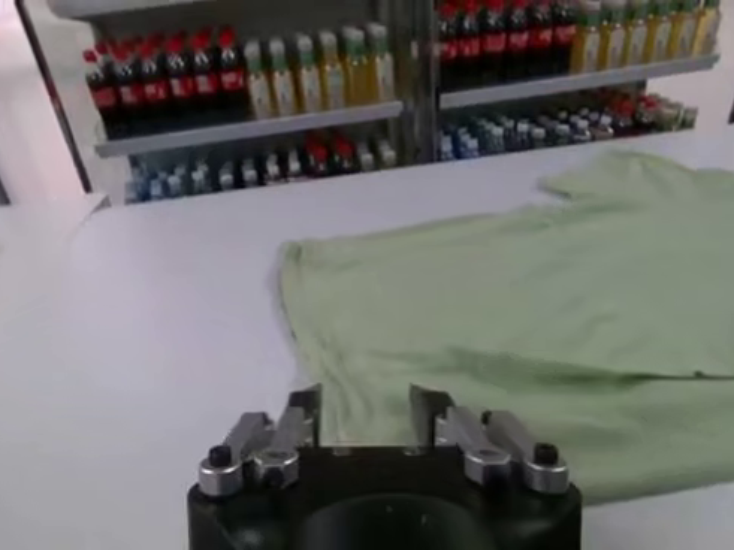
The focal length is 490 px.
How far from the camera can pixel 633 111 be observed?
164.2 cm

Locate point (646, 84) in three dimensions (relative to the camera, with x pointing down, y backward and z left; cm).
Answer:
(-70.8, -190.0, -103.7)

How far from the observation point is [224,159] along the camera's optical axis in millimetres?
1668

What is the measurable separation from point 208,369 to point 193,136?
3.880ft

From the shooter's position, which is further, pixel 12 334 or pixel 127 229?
pixel 127 229

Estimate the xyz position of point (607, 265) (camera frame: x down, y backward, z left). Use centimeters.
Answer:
(-0.9, -45.8, -21.7)

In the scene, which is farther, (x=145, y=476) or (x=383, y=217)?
(x=383, y=217)

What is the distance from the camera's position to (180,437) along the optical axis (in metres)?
0.317

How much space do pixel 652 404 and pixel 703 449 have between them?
0.118ft

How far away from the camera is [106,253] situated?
1.807ft

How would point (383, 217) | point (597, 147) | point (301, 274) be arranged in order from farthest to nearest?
point (597, 147)
point (383, 217)
point (301, 274)

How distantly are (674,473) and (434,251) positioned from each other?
27.9 cm

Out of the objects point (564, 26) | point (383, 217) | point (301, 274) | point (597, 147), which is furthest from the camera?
point (564, 26)

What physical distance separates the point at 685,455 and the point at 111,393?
37.7 centimetres

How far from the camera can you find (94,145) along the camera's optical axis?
1.376m

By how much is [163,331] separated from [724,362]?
425 millimetres

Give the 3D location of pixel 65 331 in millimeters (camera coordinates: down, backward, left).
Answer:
(50, -423, 271)

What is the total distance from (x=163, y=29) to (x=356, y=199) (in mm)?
1316

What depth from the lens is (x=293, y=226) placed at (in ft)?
1.884

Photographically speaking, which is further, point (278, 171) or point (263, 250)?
point (278, 171)

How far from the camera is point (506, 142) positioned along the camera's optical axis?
5.259 ft

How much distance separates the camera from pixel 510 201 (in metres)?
0.592

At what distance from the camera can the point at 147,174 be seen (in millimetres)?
1620
